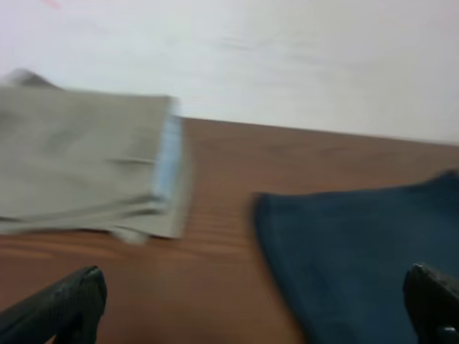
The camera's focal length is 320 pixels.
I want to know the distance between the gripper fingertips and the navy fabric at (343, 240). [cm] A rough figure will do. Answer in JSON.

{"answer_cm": 29}

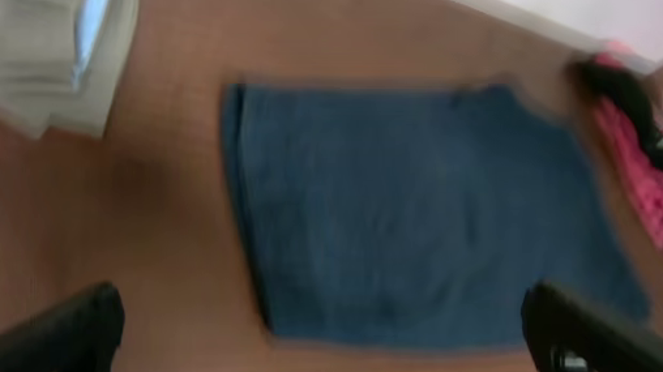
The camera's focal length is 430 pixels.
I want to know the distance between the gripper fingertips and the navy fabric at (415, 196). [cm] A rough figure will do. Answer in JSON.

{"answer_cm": 31}

